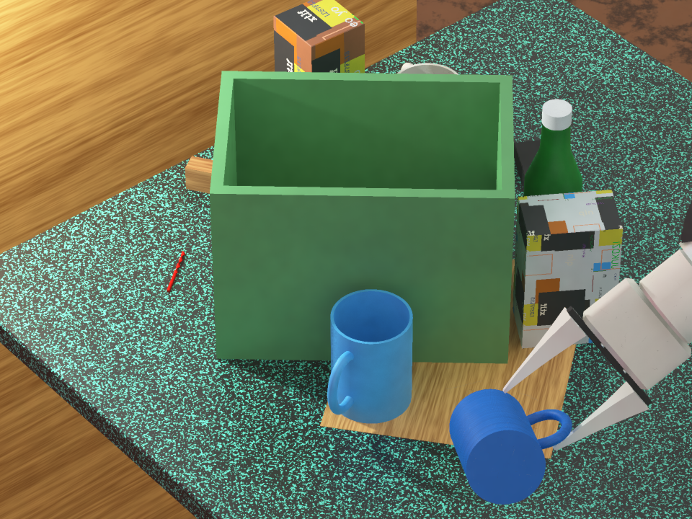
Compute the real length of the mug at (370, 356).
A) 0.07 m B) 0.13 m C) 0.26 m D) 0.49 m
B) 0.13 m
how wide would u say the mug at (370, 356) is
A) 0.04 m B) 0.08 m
B) 0.08 m
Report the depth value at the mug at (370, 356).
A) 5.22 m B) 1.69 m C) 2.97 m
C) 2.97 m
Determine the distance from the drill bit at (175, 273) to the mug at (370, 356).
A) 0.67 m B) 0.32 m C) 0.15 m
B) 0.32 m
